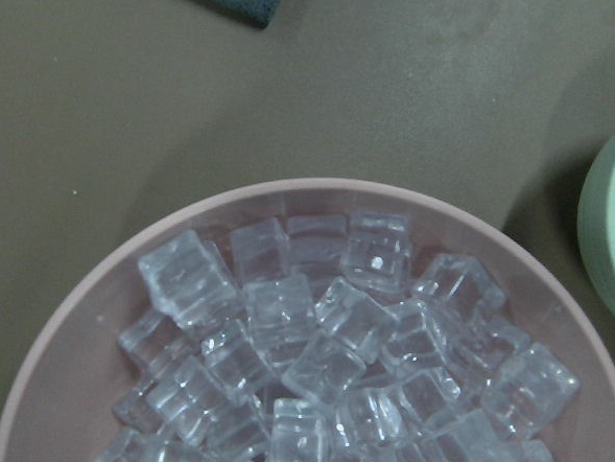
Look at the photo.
which farther the point at <217, 77> or the point at <195, 244>	The point at <217, 77>
which farther the point at <311, 305> or the point at <569, 230>	The point at <569, 230>
which farther the point at <541, 289> or the point at <450, 192>	The point at <450, 192>
d(the point at <450, 192>, the point at <311, 305>)	0.115 meters
depth reading for the point at <171, 5>	0.248 meters
Distance (the point at <171, 5>, the point at <217, 77>)	0.045 meters
point-to-point distance the point at <569, 230>–the point at <195, 244>	0.202 meters
